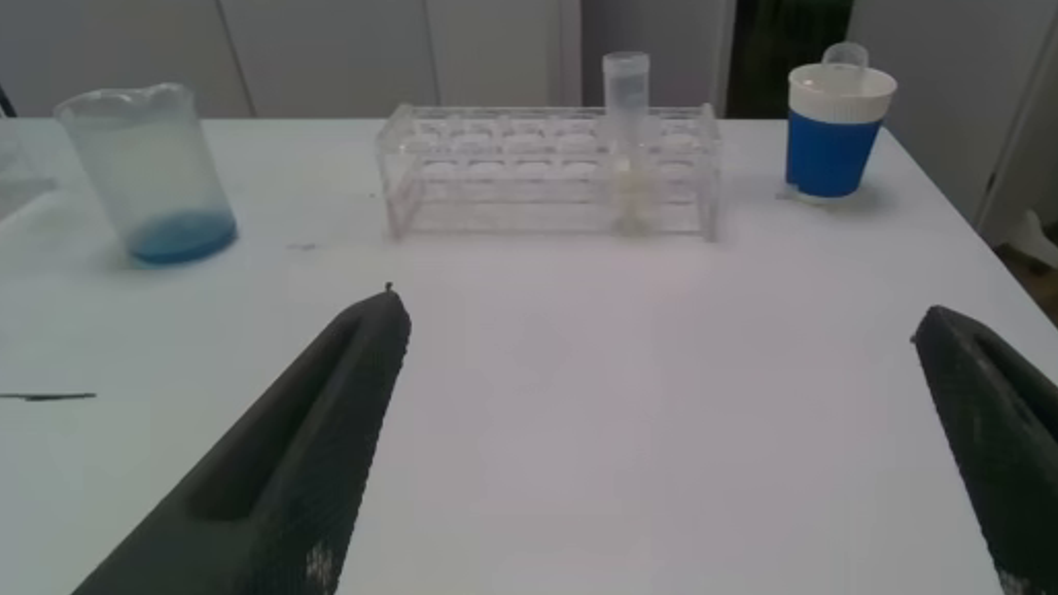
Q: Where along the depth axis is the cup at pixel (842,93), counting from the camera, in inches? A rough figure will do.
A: About 19 inches
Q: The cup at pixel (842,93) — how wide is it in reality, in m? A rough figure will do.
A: About 0.07 meters
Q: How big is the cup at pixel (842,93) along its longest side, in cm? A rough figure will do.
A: About 11 centimeters
